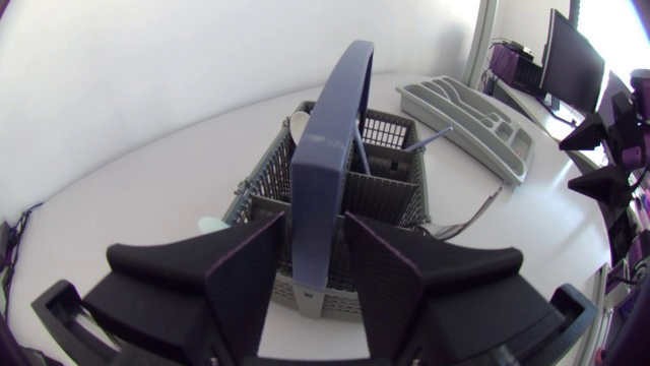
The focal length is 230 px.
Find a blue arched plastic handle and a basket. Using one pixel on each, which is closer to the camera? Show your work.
Blue arched plastic handle: at (321, 153), depth: about 7.2 cm
Basket: at (384, 197), depth: about 21.2 cm
Comparison: 7.2 < 21.2
Closer: blue arched plastic handle
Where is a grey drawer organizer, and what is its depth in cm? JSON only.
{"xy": [441, 102], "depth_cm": 48.7}
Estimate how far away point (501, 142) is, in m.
0.383
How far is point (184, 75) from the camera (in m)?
0.407
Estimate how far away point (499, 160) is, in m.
0.336
